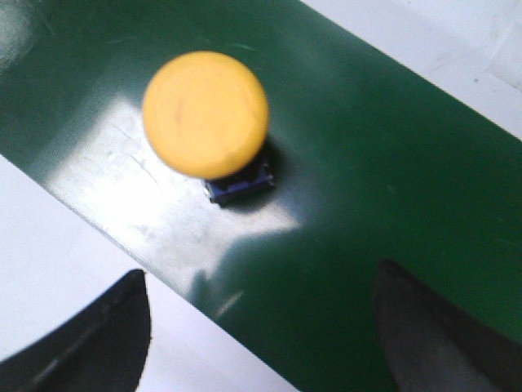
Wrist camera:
Does the large yellow button near (x=205, y=105) lie closer than 1.4 in to the tips of the claw? Yes or no?
=> no
